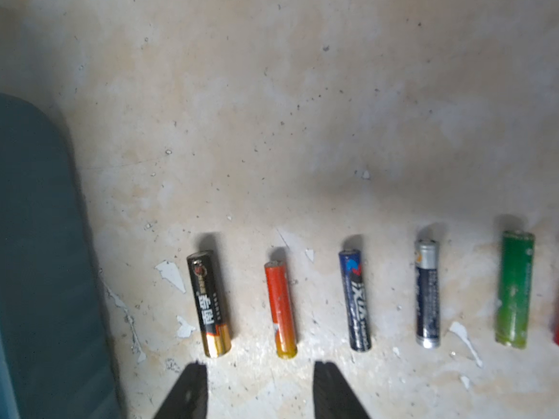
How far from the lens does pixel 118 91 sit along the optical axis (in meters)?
0.167

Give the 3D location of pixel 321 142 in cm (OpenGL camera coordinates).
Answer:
(1.9, 2.9, -15.2)

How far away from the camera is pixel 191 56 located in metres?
0.158

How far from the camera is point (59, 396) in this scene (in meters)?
0.141

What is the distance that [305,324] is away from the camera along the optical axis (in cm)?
16.5

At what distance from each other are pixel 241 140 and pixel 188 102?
0.112 ft

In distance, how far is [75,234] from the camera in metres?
0.167

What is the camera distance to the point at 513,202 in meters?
0.143

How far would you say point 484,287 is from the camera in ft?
0.488

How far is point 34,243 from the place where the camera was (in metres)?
0.138

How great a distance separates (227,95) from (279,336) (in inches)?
4.44

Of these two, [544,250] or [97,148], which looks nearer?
[544,250]

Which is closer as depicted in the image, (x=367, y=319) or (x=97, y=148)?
(x=367, y=319)

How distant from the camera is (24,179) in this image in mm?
139

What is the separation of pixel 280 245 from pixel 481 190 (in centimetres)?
8.8

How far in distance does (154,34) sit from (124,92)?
33 mm

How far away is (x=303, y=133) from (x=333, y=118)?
15 millimetres

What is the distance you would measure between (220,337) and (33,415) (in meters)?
0.083

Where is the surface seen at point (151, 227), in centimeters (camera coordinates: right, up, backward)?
(-7.2, -0.9, -17.3)

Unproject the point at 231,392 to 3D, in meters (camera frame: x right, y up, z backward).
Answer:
(-0.027, -0.093, -0.177)

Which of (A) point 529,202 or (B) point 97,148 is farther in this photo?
(B) point 97,148
